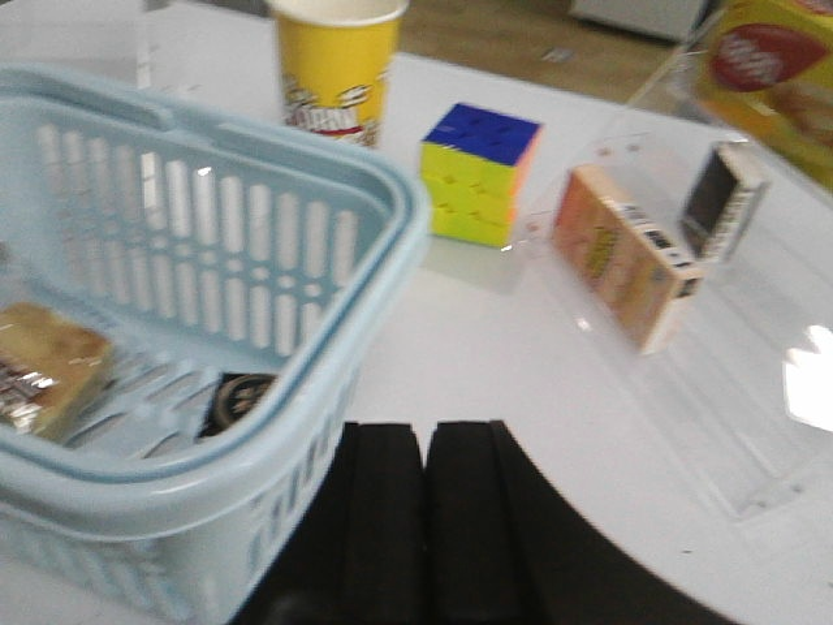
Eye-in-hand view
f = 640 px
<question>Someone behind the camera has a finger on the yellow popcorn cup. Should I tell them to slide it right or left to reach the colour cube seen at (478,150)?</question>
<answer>right</answer>
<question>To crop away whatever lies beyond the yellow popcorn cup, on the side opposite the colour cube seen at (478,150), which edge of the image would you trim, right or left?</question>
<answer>left</answer>
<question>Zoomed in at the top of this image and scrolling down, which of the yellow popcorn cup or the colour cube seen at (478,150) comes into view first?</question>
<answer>the yellow popcorn cup</answer>
